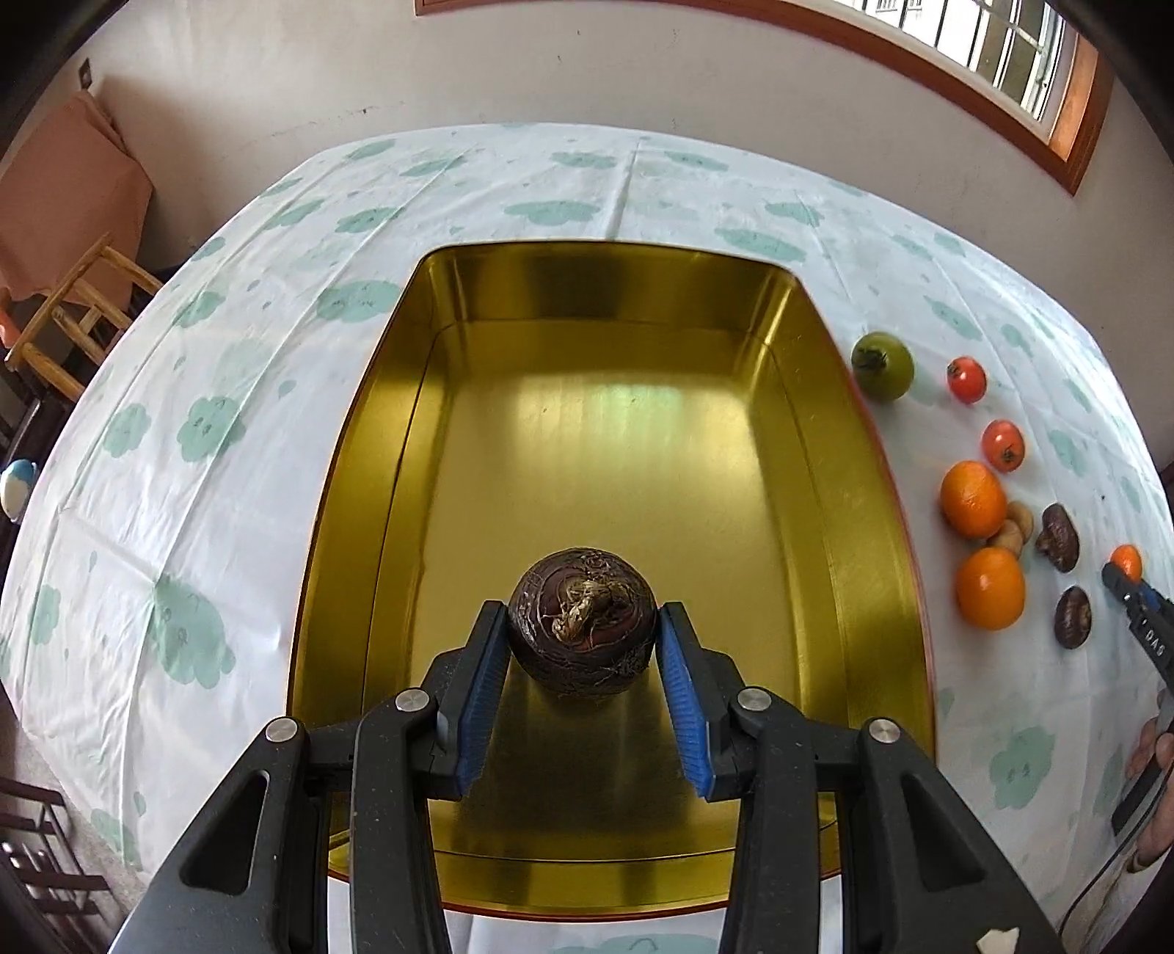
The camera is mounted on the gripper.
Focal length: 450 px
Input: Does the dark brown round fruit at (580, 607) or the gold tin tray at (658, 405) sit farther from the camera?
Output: gold tin tray
